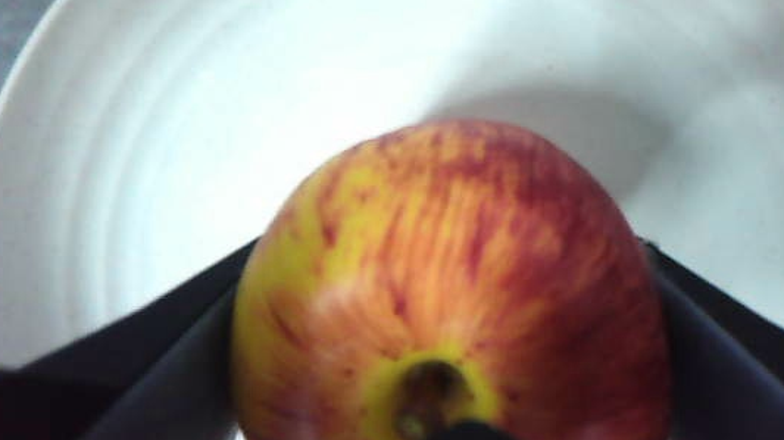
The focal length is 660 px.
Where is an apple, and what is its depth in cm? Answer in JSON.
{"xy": [452, 274], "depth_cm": 8.4}
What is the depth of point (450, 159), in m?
0.094
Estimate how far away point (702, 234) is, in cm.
14.2
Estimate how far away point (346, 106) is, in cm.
15.5
